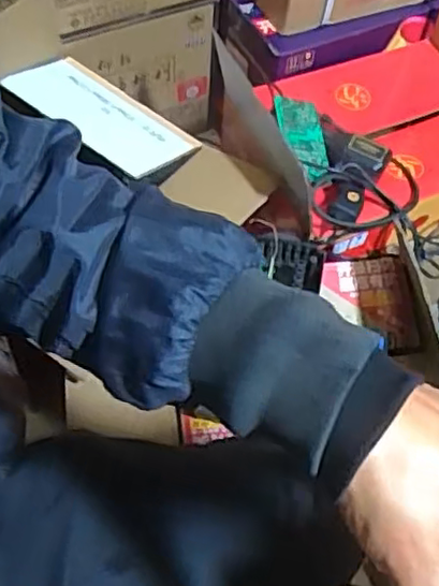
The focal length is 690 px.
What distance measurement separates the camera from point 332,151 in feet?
3.133

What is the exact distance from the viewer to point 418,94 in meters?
1.052

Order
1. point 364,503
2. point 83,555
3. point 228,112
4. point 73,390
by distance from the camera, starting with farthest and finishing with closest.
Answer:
point 228,112, point 73,390, point 83,555, point 364,503

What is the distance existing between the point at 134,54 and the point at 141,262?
87.9 centimetres

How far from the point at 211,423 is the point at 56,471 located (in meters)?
0.241

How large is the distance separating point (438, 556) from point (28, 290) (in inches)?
8.66

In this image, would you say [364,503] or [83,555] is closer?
[364,503]

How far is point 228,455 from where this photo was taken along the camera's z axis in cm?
60.6

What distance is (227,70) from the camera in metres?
0.930

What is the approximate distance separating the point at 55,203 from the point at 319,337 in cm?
13.8

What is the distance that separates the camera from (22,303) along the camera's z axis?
0.352 meters

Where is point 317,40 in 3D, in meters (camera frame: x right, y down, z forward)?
(0.156, -0.405, 1.059)

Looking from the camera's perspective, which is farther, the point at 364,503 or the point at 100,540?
the point at 100,540

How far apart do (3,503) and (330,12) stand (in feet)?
2.743

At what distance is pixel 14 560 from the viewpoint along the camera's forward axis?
0.533m

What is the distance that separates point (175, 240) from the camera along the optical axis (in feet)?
1.066

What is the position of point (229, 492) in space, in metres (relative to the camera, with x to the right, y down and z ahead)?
(0.008, 0.152, 0.553)

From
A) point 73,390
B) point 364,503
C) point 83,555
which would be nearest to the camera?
point 364,503

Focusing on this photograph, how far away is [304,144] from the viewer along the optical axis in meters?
0.940

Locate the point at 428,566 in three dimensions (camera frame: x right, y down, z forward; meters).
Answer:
(0.085, 0.110, 0.293)

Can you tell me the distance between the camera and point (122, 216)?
1.099ft

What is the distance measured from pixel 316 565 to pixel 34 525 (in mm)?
213
